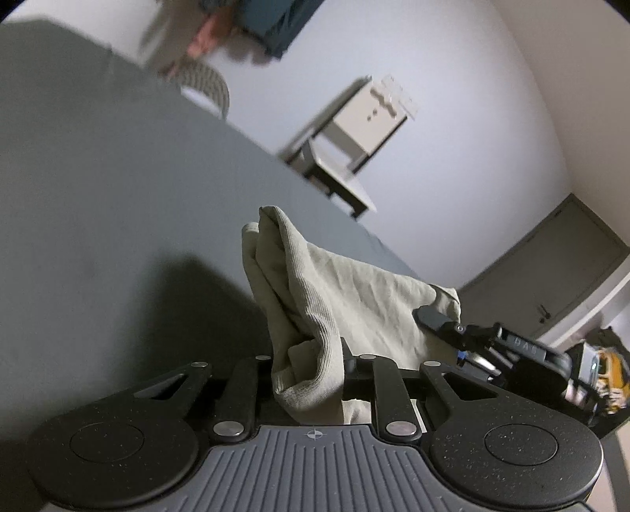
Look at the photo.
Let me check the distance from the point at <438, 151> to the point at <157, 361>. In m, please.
1.99 m.
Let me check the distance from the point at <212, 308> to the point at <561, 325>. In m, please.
2.44 m.
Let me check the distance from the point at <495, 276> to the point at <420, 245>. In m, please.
0.90 m.
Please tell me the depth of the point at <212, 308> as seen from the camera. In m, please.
0.23 m.
